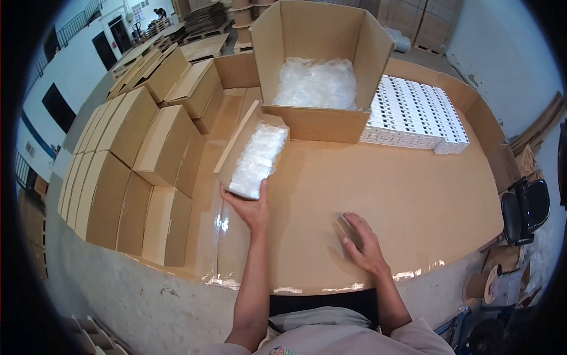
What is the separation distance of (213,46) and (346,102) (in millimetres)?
2511

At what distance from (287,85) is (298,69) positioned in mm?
80

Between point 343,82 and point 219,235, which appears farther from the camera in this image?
point 343,82

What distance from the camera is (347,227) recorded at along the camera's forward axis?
0.46m

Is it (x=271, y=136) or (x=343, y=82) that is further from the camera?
(x=343, y=82)

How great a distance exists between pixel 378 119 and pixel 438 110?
36.4 centimetres

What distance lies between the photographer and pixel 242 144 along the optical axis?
430 mm

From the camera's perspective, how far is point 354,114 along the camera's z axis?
45.9cm

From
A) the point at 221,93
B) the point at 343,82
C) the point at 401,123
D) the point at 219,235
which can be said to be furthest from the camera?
the point at 221,93

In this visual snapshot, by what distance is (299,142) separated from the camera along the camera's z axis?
0.57 metres

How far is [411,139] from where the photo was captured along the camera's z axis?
0.54m

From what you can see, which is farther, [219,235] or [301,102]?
[301,102]

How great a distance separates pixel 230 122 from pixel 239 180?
30.9 centimetres

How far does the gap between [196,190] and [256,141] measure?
0.25 meters

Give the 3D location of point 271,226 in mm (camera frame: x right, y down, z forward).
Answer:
(-61, 158, 448)

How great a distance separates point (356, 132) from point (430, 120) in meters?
0.34

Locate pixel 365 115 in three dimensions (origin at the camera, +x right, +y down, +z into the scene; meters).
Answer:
(0.194, -0.139, 0.467)

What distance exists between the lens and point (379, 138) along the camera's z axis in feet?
1.84

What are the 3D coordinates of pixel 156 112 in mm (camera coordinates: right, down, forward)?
(-408, -154, 400)

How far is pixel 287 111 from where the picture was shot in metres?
0.47

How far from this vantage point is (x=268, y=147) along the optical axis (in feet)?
1.49

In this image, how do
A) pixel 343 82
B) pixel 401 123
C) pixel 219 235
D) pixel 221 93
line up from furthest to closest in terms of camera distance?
pixel 221 93, pixel 343 82, pixel 401 123, pixel 219 235

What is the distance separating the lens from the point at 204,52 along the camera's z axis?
210.1cm
